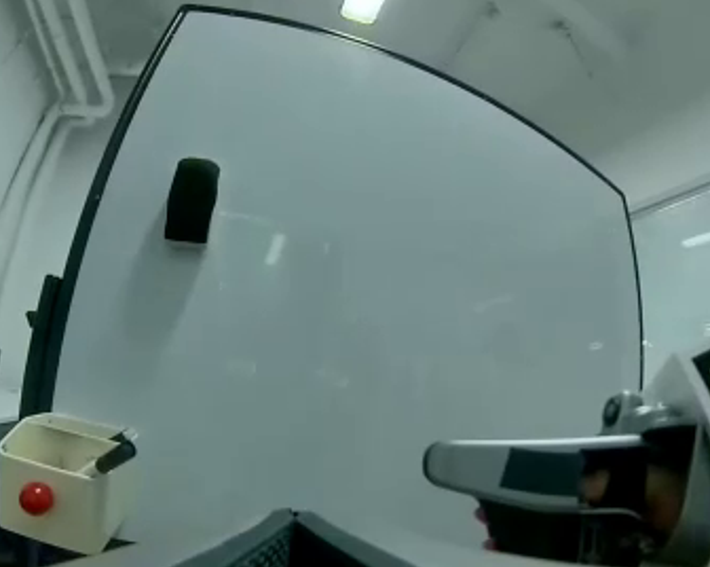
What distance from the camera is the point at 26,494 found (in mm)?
138

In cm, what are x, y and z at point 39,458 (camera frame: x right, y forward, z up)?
(-31.5, 19.0, -16.3)

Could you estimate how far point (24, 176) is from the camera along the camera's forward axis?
1410mm

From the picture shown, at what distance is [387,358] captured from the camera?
16.57 inches

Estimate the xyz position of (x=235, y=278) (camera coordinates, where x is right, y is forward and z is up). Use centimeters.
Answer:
(-14.4, 37.4, 1.0)

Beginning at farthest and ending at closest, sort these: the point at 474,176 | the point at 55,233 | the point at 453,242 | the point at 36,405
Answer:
the point at 55,233 → the point at 474,176 → the point at 453,242 → the point at 36,405

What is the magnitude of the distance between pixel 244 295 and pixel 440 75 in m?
0.621

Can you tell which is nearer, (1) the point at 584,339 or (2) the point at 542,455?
(2) the point at 542,455

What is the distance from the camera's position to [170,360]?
319 mm

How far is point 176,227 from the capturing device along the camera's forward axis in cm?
33.8

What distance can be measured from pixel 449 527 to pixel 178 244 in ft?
1.817

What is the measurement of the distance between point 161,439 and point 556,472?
367mm

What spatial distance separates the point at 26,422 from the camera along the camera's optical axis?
0.641 ft

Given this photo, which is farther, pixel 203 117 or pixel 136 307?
pixel 203 117

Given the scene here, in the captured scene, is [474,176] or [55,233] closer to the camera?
[474,176]

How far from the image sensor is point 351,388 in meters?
0.391

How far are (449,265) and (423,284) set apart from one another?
0.060 metres

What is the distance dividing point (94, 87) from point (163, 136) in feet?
7.370

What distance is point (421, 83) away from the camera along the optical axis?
0.613 metres

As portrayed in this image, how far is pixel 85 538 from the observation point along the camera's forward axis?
15.9 cm

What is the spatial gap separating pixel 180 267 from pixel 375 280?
0.253m

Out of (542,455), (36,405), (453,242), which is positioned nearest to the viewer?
(542,455)

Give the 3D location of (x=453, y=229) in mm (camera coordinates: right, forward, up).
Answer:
(157, 525, 88)
